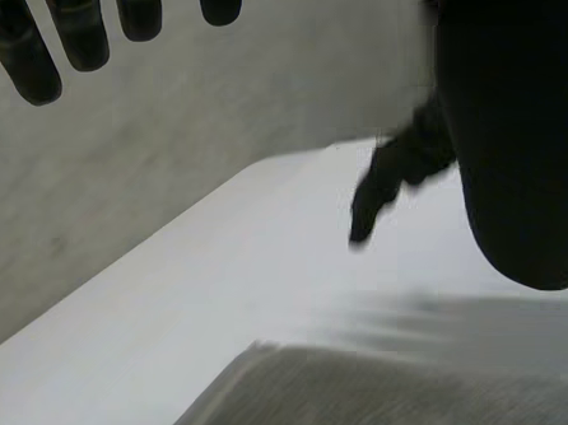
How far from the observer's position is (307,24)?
1173 mm

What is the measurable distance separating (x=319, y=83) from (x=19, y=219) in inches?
30.39

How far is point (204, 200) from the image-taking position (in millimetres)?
884

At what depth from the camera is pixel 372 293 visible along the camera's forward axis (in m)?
0.436

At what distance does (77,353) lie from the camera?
1.700 feet

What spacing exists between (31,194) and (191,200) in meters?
0.289

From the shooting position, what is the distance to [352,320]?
41.1cm

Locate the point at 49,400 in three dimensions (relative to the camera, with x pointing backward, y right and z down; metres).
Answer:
(-0.449, -0.221, 0.177)

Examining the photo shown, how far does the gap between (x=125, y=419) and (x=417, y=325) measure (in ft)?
0.781

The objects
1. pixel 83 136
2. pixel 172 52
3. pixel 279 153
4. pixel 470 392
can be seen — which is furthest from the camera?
pixel 279 153

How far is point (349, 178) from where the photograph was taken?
2.317 ft

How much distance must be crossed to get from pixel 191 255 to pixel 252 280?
0.157 metres

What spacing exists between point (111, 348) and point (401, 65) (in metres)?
1.295

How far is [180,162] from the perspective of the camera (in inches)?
34.05

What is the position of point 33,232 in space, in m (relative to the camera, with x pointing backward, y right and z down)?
(-0.659, -0.345, 0.027)

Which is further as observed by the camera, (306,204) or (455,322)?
(306,204)

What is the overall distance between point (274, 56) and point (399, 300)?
78.3 cm

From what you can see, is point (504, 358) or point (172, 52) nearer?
point (504, 358)

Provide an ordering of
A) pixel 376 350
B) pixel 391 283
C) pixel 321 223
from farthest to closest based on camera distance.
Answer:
pixel 321 223 → pixel 391 283 → pixel 376 350

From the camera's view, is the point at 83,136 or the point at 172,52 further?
the point at 172,52

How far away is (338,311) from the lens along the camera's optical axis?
0.429 m

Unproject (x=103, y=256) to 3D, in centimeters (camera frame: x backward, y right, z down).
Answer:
(-74.2, -27.6, 6.7)

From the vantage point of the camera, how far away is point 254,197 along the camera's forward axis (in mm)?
787
